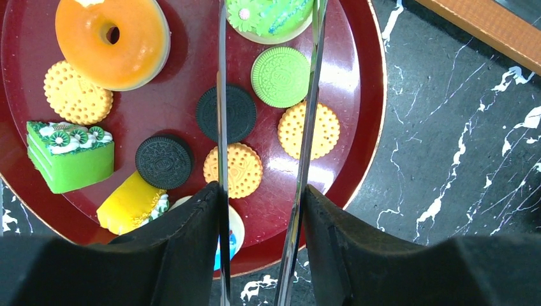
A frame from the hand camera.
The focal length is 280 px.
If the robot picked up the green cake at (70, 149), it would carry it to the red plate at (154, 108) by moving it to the right in the frame.
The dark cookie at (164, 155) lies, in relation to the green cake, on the right side of it in the image.
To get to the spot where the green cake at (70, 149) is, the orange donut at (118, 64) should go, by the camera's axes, 0.041 metres to the left, 0.054 metres down and 0.013 metres forward.
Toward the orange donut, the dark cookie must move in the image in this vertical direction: up.
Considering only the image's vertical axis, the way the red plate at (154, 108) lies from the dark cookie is up.
